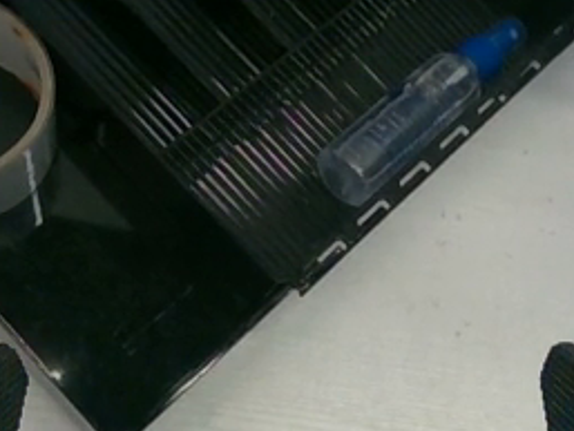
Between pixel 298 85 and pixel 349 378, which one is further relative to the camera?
pixel 298 85

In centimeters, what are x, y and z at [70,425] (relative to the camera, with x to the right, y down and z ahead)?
(-8.9, 8.6, 35.5)

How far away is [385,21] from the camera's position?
44.4 cm

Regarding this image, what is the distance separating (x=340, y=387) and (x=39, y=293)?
136 millimetres

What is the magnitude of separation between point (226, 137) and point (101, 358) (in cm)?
11.5

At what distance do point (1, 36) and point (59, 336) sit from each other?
0.129m

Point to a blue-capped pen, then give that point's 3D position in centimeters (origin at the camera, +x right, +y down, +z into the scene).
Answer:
[414, 121], at (5.8, -4.2, 39.7)

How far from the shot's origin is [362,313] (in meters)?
0.397

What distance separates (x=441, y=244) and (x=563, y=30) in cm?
11.7

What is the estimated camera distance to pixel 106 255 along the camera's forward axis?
0.378 m

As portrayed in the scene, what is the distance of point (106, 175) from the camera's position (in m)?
0.389

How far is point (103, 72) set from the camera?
40.1cm

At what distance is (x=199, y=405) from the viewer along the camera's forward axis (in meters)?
0.368

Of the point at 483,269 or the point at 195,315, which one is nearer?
the point at 195,315

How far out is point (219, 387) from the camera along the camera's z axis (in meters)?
0.373

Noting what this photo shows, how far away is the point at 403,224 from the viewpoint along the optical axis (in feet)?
1.368

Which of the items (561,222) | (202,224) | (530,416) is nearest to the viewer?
(202,224)

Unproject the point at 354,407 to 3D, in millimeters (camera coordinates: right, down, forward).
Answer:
(30, 85, 381)
